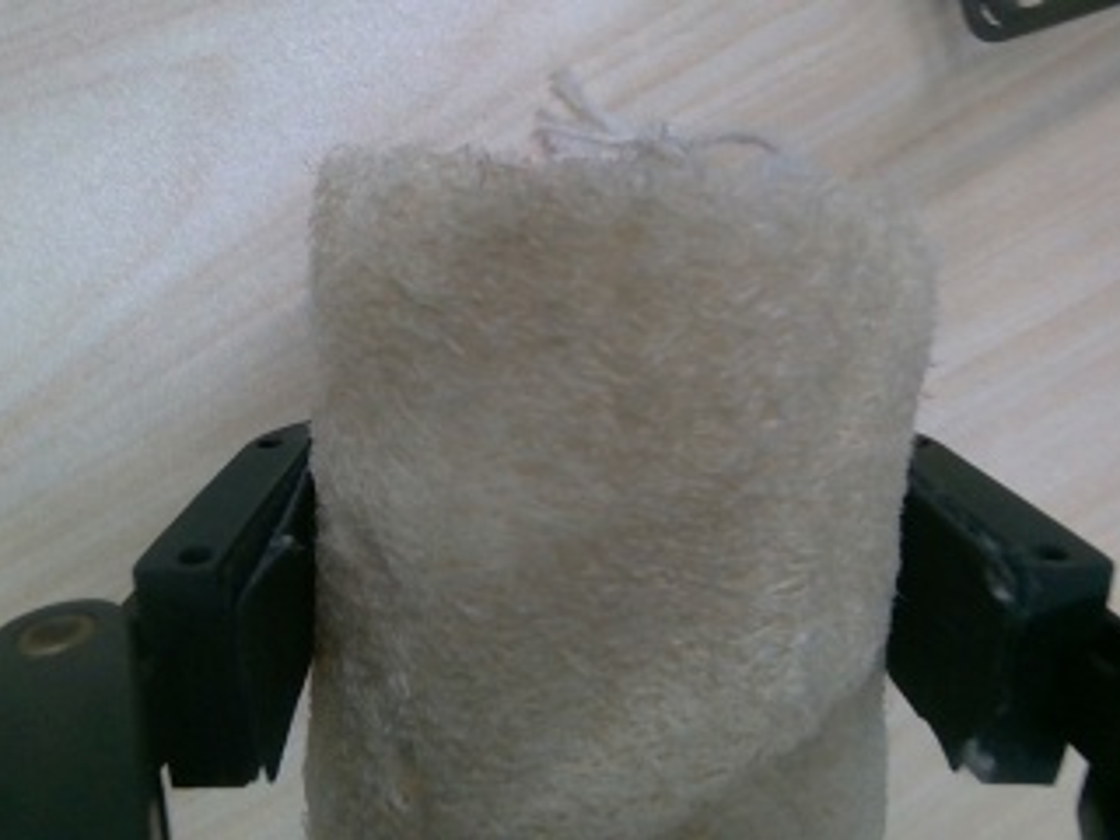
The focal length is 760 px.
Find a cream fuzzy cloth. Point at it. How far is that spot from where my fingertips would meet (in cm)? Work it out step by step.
Where the fingertips would meet: pixel (576, 470), depth ~ 11.4 cm
Cream fuzzy cloth: pixel (621, 323), depth ~ 6.4 cm
Forward = object depth - fingertip depth = 6.4 - 11.4 = -5.0 cm
Right of the fingertips ~ 0.0 cm
Down from the fingertips ~ -1.6 cm
Distance = sqrt(forward**2 + right**2 + down**2) = sqrt((-5.0)**2 + 0.0**2 + (-1.6)**2) = 5.2 cm
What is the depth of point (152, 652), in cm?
6.6
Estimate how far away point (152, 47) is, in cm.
11.5
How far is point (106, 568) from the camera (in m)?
0.131
